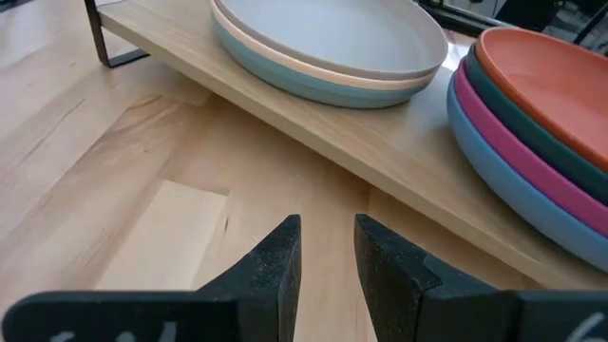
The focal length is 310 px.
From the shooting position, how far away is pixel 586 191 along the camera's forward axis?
128 mm

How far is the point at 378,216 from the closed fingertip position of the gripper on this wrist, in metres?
0.119

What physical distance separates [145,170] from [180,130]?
44 mm

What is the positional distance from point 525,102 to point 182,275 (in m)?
0.186

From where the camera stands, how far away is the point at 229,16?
196 millimetres

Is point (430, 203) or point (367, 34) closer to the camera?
point (430, 203)

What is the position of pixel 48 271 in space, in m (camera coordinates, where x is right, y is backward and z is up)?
(-0.123, -0.146, -0.048)

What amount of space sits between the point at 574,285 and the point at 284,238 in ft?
0.544

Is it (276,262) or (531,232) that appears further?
(531,232)

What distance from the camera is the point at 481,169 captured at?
16.6 cm

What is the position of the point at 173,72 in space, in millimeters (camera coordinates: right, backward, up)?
(-116, -272, 88)

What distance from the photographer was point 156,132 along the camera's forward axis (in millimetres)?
222

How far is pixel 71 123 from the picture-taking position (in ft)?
0.685

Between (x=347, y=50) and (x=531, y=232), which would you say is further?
(x=347, y=50)

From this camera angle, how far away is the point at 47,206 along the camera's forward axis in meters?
0.167

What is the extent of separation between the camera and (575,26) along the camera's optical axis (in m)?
3.080

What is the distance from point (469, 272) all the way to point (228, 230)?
16.1 centimetres

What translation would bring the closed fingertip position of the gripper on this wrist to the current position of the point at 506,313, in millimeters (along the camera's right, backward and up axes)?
(16, 70, 0)

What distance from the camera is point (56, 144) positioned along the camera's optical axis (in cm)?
19.4

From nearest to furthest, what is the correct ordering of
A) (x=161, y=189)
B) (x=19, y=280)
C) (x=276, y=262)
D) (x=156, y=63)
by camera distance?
(x=276, y=262) → (x=19, y=280) → (x=161, y=189) → (x=156, y=63)

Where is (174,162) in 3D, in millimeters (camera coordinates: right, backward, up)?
(-88, -208, 6)

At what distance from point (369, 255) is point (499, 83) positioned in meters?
0.119

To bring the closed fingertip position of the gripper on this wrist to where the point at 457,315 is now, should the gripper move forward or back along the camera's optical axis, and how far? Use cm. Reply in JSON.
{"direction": "back", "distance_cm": 5.9}

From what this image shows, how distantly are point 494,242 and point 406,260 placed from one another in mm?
124

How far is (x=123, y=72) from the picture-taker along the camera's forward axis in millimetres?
258

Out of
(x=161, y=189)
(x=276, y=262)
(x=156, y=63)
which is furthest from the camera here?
(x=156, y=63)

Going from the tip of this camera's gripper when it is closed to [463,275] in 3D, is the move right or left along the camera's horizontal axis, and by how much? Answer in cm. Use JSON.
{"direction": "right", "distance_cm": 2.3}
